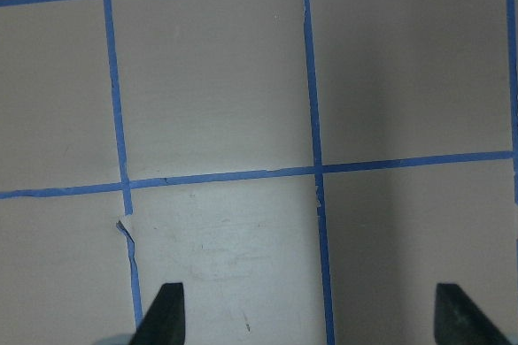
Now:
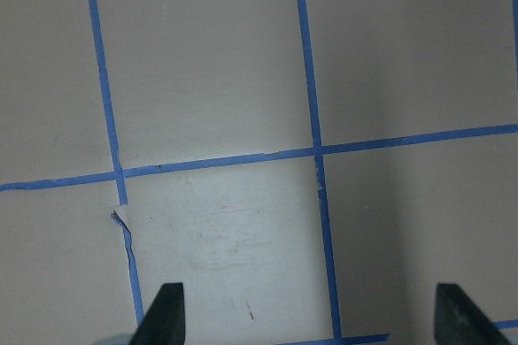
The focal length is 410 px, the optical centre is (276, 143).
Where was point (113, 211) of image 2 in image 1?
[118, 221]
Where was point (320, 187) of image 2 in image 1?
[319, 205]
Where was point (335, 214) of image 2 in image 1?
[332, 231]
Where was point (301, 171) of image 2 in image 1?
[301, 188]
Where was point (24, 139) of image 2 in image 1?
[36, 148]
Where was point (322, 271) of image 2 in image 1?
[319, 286]
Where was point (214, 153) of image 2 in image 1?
[218, 168]
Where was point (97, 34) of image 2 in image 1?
[111, 50]
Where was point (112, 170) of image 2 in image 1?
[119, 181]
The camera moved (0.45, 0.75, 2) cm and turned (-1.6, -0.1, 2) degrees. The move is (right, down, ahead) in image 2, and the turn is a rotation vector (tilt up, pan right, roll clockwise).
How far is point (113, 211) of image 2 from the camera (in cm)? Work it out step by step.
In image 1: (118, 221)
Lens distortion: small
Without the rotation = (118, 221) rotated by (1.6, 0.1, -2) degrees = (122, 215)
Parallax in x = 122 − 113 = 9 px, too small to triangulate
Depth by eye ≈ 50.1 cm
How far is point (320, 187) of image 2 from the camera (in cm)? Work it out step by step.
In image 1: (319, 205)
Lens distortion: small
Without the rotation = (319, 205) rotated by (1.6, 0.1, -2) degrees = (321, 192)
Parallax in y = 192 − 187 = 5 px, too small to triangulate
Depth by eye ≈ 49.2 cm
